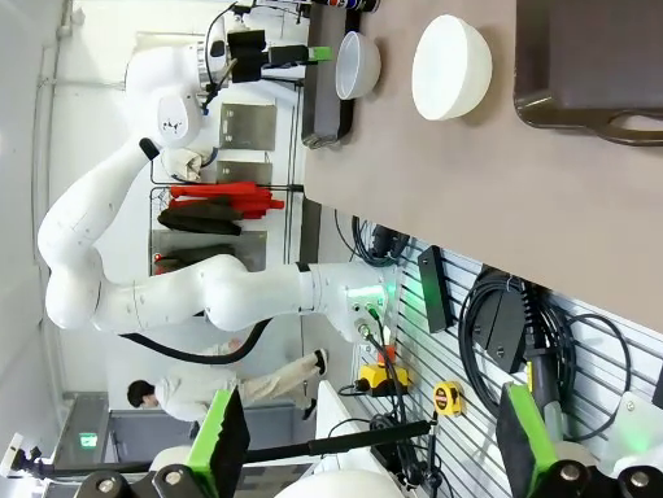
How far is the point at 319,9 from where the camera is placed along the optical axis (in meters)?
1.050

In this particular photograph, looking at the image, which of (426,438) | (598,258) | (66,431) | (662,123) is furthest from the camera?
(66,431)

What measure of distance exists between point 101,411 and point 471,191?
5.329 m

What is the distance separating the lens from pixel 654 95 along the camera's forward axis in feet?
0.838

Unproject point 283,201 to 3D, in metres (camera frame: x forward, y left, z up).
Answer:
(4.511, 0.466, 0.458)

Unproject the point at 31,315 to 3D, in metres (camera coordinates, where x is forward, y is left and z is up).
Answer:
(3.784, 2.844, -0.602)

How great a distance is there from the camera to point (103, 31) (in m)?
3.774

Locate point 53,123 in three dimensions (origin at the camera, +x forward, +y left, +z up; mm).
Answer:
(3875, 2685, 1215)

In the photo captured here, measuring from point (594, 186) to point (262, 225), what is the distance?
4434 mm

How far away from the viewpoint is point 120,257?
442.3cm

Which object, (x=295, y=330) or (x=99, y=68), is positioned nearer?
(x=99, y=68)

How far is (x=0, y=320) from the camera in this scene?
3.092m

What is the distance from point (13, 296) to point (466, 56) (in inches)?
162.80

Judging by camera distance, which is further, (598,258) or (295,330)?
(295,330)

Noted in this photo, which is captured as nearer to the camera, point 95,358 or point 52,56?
point 52,56

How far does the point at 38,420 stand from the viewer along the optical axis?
3.771 meters

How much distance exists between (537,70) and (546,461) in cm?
35.8

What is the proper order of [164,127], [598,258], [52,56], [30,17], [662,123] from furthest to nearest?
[52,56] → [30,17] → [164,127] → [598,258] → [662,123]

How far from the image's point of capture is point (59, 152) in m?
3.956

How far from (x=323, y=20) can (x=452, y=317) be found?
737 millimetres

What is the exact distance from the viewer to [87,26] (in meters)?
3.724

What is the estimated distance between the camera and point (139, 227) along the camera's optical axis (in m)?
4.396

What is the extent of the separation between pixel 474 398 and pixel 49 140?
14.921ft
